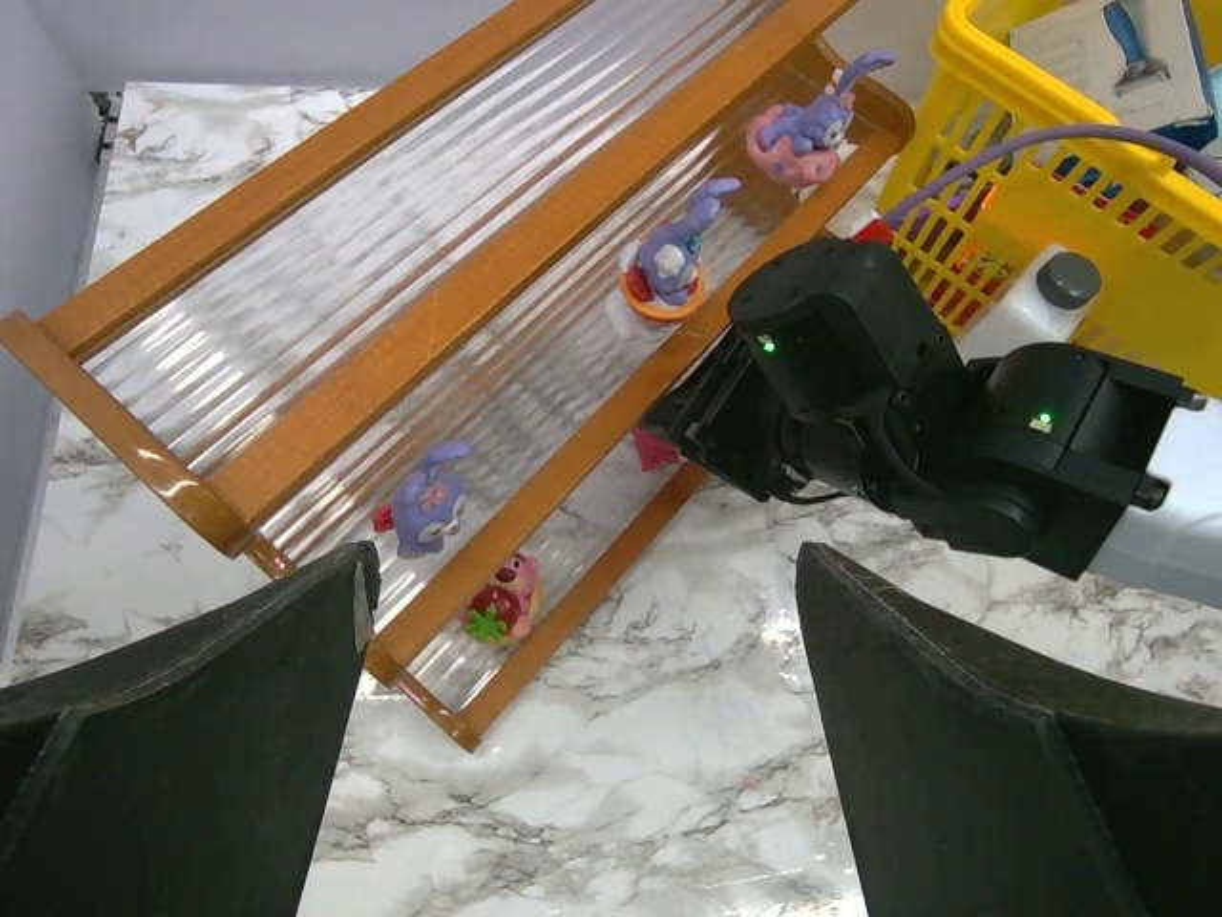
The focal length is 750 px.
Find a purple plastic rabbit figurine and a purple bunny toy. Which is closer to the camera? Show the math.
Purple plastic rabbit figurine: pixel (669, 256), depth ~ 36.7 cm
Purple bunny toy: pixel (426, 511), depth ~ 32.6 cm
Depths: 32.6 < 36.7
Answer: purple bunny toy
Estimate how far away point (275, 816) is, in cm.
10.7
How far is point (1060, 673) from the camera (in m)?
0.083
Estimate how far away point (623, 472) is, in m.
0.567
